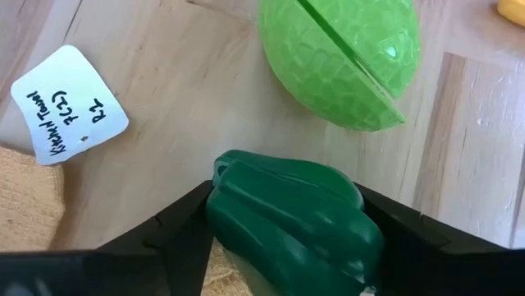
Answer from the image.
1. the small white handwritten tag near column 70, row 103 how wide
(Unit: centimetres)
roughly 3.5 cm
2. Who is nearer to the camera, the small white handwritten tag near column 70, row 103 or the bright green rounded toy near column 340, row 57?
the bright green rounded toy
